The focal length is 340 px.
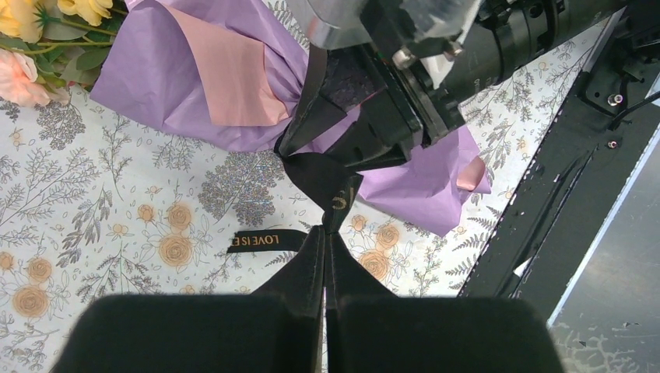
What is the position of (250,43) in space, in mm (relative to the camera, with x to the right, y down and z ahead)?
(-75, -135, 305)

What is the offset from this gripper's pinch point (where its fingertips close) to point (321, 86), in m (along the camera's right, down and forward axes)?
(-0.003, -0.073, 0.025)

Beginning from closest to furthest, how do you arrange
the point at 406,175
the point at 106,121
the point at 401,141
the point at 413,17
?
the point at 413,17 → the point at 401,141 → the point at 406,175 → the point at 106,121

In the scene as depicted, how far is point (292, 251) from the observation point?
0.404 meters

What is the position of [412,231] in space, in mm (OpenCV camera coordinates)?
(98, 51, 408)

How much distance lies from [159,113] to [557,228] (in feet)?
1.540

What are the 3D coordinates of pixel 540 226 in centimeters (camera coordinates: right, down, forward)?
(26.0, 4.6, 41.4)

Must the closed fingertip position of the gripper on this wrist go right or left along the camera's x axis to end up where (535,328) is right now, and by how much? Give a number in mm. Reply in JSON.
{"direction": "right", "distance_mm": 22}

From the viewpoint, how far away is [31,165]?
14.97 inches

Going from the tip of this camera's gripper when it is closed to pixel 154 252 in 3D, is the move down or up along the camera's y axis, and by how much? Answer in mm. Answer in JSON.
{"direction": "down", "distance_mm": 55}

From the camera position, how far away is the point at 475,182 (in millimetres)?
352

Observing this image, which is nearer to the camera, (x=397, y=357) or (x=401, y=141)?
(x=397, y=357)

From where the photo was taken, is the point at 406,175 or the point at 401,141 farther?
the point at 406,175

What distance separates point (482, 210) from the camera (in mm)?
410

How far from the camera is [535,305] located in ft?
1.377

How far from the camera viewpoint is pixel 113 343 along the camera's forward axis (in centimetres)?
3.1

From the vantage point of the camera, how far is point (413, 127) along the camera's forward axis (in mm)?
140

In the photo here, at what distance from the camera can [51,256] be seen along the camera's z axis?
0.390m

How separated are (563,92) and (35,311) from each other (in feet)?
2.255

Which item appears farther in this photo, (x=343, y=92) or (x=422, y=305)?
(x=343, y=92)

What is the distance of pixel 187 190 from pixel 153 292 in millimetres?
141

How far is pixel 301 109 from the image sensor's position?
0.200 metres

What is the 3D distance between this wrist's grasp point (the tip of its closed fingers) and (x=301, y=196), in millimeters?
252

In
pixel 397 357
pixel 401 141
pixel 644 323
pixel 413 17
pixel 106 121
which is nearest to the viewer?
pixel 397 357

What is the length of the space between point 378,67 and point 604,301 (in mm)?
475

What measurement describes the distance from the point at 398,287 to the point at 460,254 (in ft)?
0.287

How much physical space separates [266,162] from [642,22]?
439 millimetres
